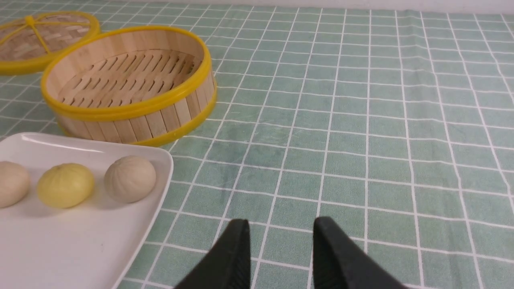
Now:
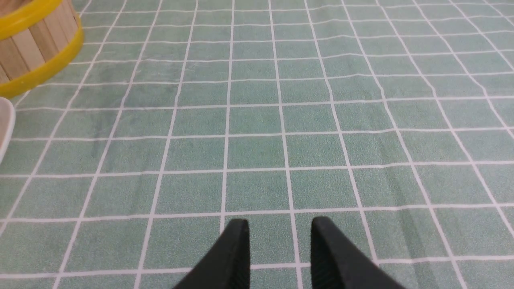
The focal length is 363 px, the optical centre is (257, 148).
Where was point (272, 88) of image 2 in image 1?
[361, 163]
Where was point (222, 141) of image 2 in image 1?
[315, 206]
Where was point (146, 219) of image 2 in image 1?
[255, 261]
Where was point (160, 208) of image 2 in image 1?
[266, 254]
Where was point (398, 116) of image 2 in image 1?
[470, 207]
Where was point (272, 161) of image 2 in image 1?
[354, 231]
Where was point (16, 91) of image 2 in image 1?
[169, 140]
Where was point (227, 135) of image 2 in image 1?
[320, 200]
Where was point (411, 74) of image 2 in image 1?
[490, 168]
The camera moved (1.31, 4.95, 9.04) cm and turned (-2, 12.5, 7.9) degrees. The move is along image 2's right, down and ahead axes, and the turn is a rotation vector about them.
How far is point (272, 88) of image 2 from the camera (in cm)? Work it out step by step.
In image 1: (361, 163)
Lens distortion: small
Corrected for the turn = (361, 163) rotated by (2, -12.5, -7.9) degrees = (279, 141)
Shift in y = 141 - 88 = 53 px
Pixels from centre = 141 - 148 = -7 px
Depth = (focal length * move down - pixels from centre * move ahead) / shift = (363 * 4.95 - (-7) * 9.04) / 53 = (1796.85 - (-63.28)) / 53 = 1860.13 / 53 = 35.1 cm
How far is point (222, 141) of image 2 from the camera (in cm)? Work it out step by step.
In image 1: (315, 206)
Lens distortion: small
Corrected for the turn = (315, 206) rotated by (2, -12.5, -7.9) degrees = (242, 189)
Shift in y = 189 - 141 = 48 px
Pixels from centre = 189 - 148 = 41 px
Depth = (focal length * move down - pixels from centre * move ahead) / shift = (363 * 4.95 - 41 * 9.04) / 48 = (1796.85 - 370.64) / 48 = 1426.21 / 48 = 29.7 cm
